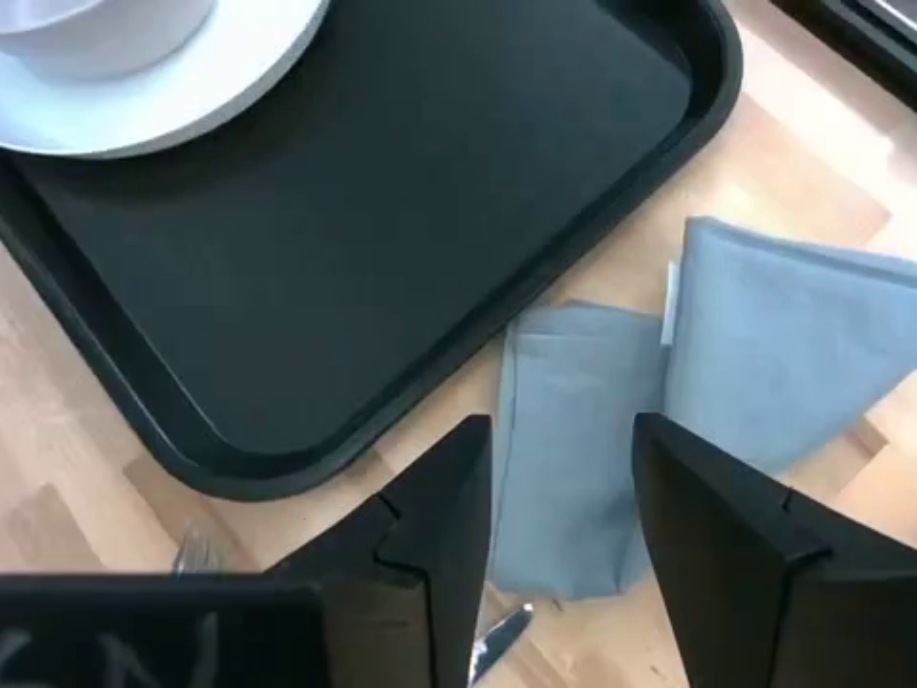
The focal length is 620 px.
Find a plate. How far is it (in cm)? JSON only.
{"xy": [127, 115], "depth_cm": 34.2}
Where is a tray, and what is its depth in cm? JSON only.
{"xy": [279, 268], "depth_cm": 32.0}
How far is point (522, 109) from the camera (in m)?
0.332
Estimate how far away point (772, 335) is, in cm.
26.3
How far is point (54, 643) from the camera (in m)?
0.035
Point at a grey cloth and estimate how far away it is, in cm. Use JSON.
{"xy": [581, 350], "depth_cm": 29.0}
